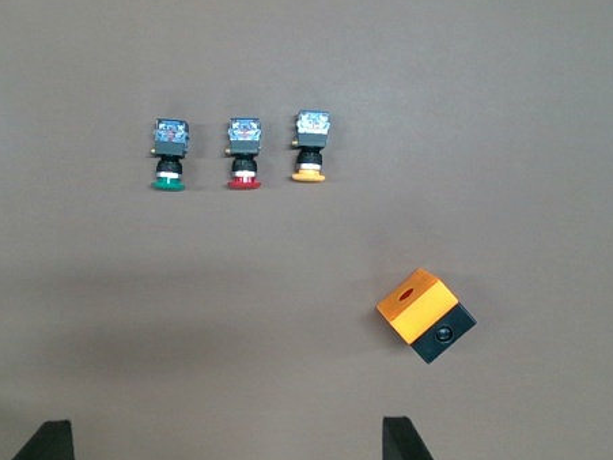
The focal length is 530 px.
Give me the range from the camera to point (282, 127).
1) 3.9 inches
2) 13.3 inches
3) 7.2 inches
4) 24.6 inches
4

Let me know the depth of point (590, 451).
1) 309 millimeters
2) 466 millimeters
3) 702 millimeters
3

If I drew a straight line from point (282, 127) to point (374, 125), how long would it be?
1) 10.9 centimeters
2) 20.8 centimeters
1

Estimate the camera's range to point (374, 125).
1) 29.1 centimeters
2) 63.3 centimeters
2

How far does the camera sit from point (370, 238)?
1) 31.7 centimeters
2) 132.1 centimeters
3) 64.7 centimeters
3

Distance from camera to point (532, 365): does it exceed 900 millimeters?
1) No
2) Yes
1

